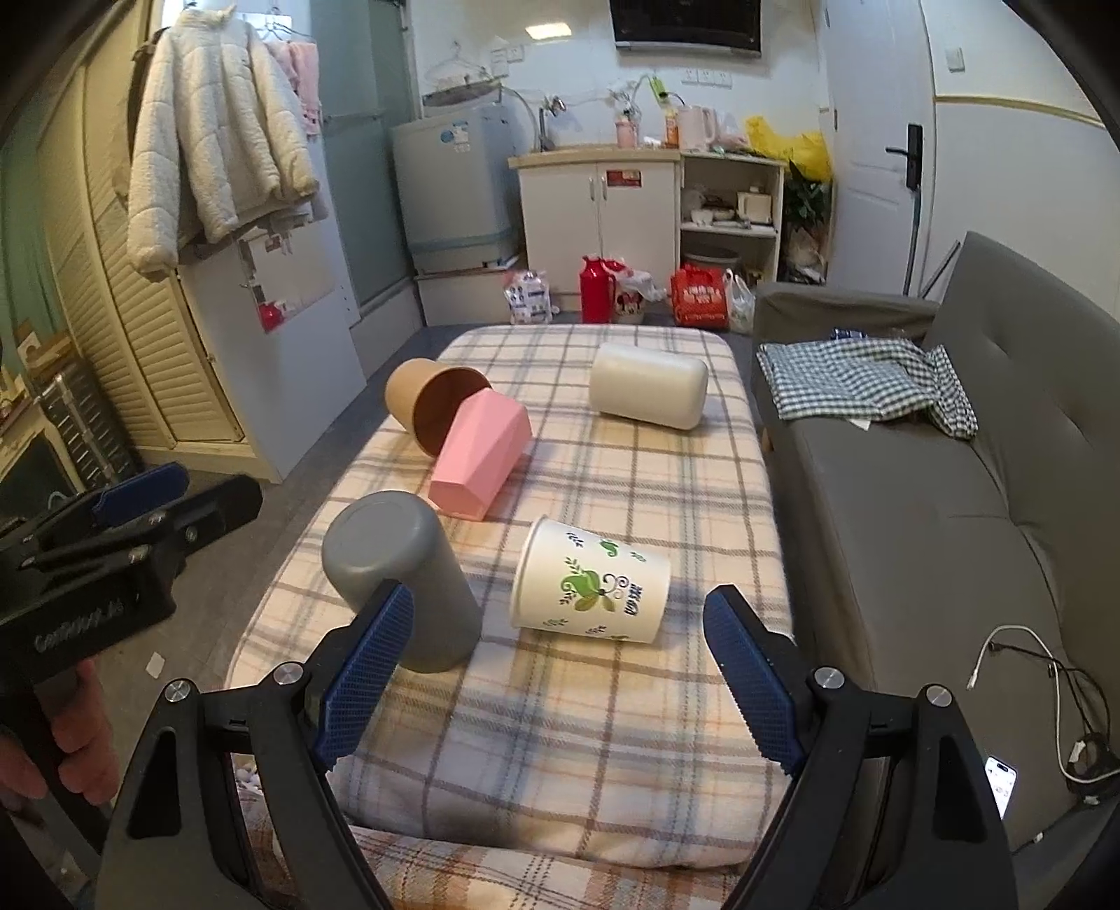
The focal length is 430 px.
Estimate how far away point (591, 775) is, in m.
0.187
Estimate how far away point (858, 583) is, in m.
0.467
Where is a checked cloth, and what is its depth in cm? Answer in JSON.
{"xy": [869, 381], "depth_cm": 74.1}
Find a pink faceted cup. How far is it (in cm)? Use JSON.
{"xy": [480, 456], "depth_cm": 32.1}
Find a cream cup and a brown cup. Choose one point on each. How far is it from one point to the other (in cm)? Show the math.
Cream cup: at (647, 386), depth ≈ 37.6 cm
Brown cup: at (435, 406), depth ≈ 38.0 cm
Difference across the image ≈ 19.2 cm
Depth difference = 38.0 - 37.6 = 0.4 cm
Total distance = sqrt(difference across the image^2 + depth difference^2) = sqrt(19.2^2 + 0.4^2) = 19.2 cm
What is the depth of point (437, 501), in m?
0.331
